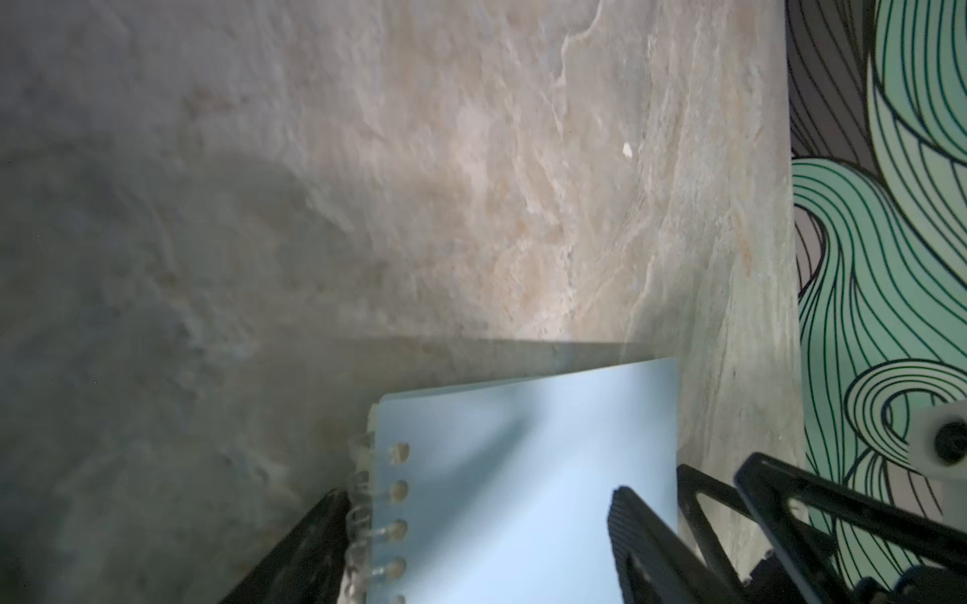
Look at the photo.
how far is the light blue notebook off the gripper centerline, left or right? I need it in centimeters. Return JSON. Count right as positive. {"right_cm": 1.8}
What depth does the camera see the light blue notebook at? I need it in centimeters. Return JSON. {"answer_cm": 12.8}
